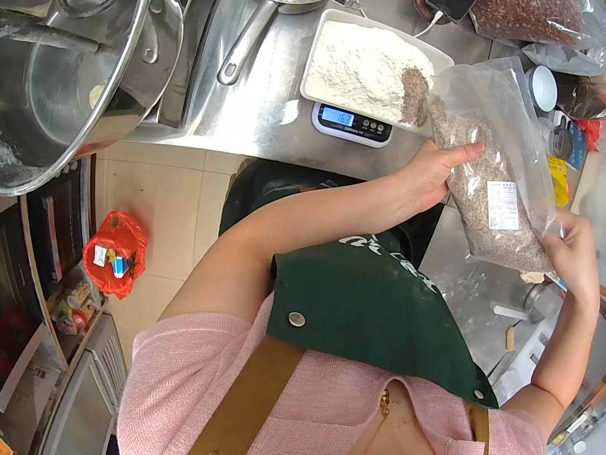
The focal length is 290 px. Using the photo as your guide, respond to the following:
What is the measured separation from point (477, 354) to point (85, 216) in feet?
5.945

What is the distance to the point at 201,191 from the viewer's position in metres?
1.299

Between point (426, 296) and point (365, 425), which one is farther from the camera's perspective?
point (426, 296)

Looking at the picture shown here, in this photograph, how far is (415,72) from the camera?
1.165 feet

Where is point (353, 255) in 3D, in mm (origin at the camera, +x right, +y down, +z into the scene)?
(46, 26, 266)

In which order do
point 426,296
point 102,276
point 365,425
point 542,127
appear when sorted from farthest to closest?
point 102,276
point 542,127
point 426,296
point 365,425

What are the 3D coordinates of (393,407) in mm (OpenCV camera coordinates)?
(69, 136, 183)

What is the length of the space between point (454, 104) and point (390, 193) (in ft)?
0.500

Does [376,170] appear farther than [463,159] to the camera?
Yes

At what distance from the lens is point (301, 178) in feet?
1.811

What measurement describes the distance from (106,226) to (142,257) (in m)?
0.228

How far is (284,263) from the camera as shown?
0.237 m

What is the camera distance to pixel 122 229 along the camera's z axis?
1.113 metres

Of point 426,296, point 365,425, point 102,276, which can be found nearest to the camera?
point 365,425

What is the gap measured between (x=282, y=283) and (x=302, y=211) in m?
0.125

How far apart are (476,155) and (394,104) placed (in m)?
0.142

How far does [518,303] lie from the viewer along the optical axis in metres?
0.817

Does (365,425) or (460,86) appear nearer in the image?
(365,425)

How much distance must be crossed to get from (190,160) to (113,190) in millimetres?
437

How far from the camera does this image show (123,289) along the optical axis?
117.7cm

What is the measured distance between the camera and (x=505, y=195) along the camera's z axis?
0.959ft

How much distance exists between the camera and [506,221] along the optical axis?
28.9 centimetres

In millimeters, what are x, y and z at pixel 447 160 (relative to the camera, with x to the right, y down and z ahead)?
(167, -81, 303)
